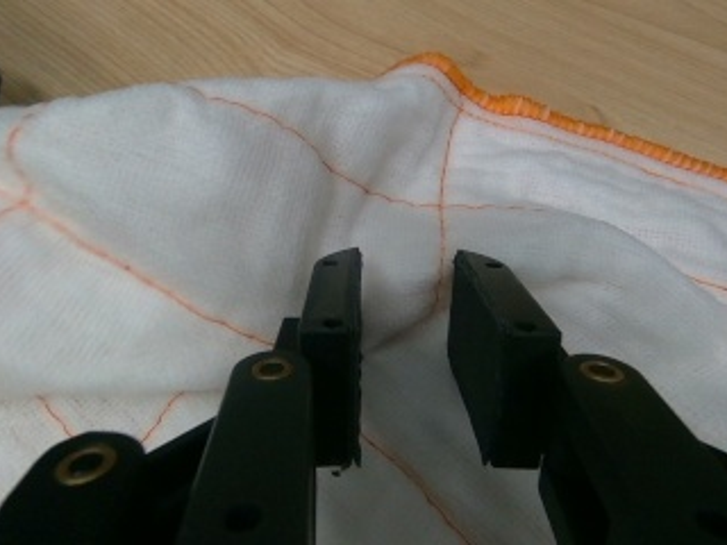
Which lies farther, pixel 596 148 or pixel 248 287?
pixel 596 148

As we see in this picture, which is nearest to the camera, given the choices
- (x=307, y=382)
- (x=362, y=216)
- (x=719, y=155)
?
(x=307, y=382)

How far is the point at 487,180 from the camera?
0.444ft

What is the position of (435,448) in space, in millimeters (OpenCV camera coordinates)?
(13, 32, 89)

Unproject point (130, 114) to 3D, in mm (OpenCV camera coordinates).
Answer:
(-49, -33, 103)

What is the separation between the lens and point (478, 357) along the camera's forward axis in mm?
83

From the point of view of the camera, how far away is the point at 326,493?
0.271ft

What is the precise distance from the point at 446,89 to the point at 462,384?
0.09 meters

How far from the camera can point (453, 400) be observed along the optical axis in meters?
0.09

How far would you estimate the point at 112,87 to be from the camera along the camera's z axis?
5.82 inches

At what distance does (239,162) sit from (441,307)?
52mm

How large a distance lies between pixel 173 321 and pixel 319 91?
2.76 inches

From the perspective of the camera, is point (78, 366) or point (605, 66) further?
point (605, 66)

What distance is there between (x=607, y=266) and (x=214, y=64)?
0.414ft

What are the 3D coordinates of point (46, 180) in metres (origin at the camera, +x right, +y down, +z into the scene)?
(-0.067, -0.019, 0.102)

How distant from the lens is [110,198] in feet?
0.33

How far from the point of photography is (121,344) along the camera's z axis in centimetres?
9.2

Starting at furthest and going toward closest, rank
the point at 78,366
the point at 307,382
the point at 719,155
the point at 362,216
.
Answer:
1. the point at 719,155
2. the point at 362,216
3. the point at 78,366
4. the point at 307,382

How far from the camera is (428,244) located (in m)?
0.11

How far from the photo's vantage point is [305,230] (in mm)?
104

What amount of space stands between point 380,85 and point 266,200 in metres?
0.05

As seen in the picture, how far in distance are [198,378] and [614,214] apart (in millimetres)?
110

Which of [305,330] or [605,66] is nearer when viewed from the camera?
[305,330]
